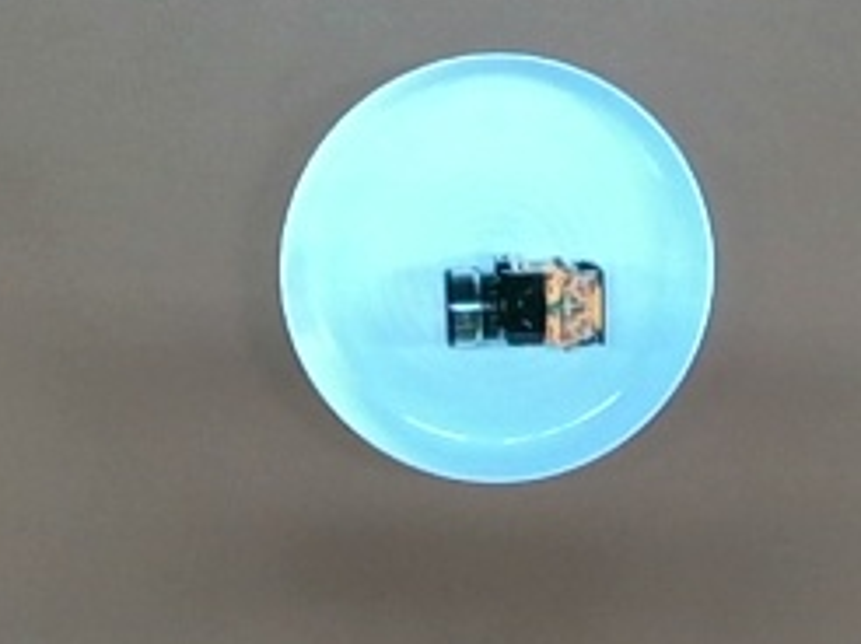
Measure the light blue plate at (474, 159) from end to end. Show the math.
Real size ≈ 18.5 cm
Edge pixels: (281, 267), (712, 267)
Size in pixels = 712 − 281 = 431 px
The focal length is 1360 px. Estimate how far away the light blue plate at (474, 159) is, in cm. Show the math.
Depth = focal length × real size ÷ size in pixels = 1360 × 18.5 ÷ 431 = 58.4 cm
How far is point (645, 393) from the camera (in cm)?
59.8
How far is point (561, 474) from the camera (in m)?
0.619
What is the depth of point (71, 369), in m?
0.609
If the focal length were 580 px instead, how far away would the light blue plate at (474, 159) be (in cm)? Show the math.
Depth = focal length × real size ÷ size in pixels = 580 × 18.5 ÷ 431 = 24.9 cm
